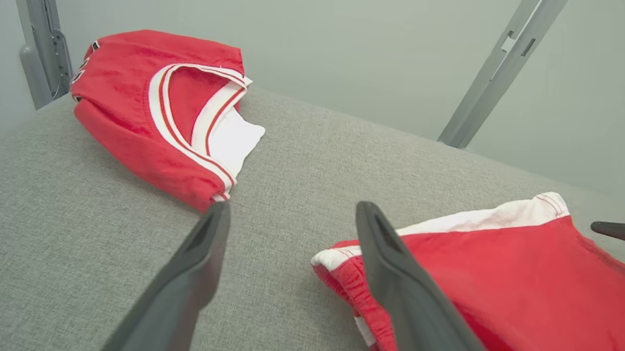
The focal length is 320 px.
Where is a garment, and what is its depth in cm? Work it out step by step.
Pixel: (159, 82)
Endpoints: (85, 58), (253, 148)
Apparent size = √((253 - 85)² + (148 - 58)²) = 191 px
Real size ≈ 17.3 cm
Distance from the camera = focal length × real size / apparent size = 320 × 17.3 / 191 = 29.0 cm
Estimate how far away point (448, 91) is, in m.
0.680
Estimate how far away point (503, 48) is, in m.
0.612
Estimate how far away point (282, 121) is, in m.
0.392
